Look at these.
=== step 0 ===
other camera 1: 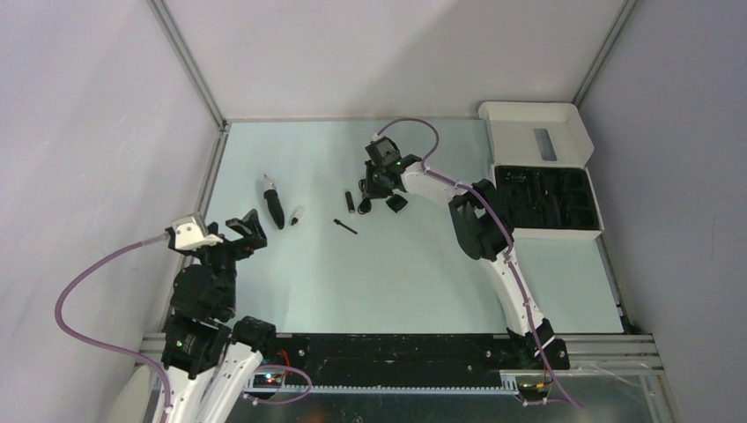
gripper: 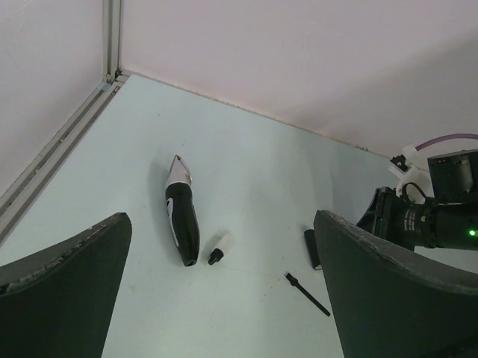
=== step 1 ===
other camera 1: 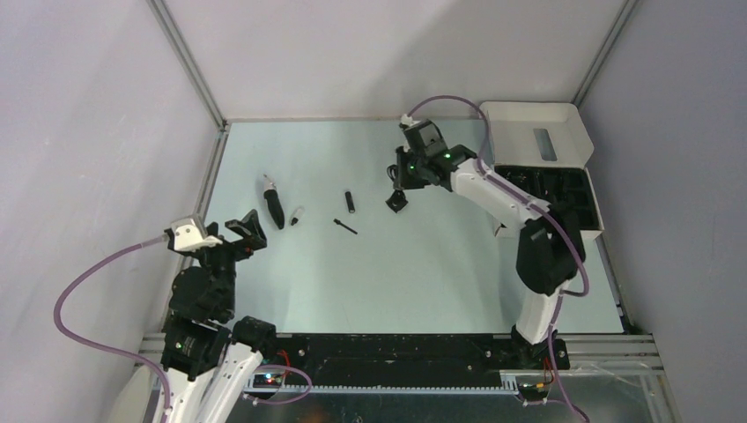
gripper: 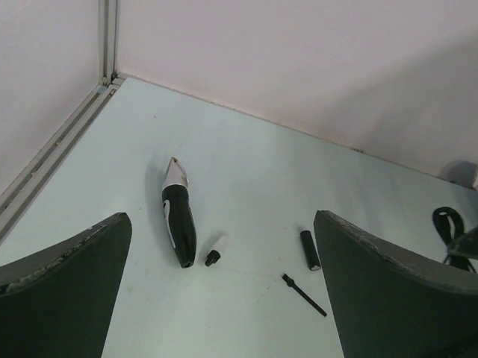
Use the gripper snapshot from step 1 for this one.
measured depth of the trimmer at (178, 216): 46.1 centimetres.
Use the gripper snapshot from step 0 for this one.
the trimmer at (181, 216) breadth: 3.9 centimetres.
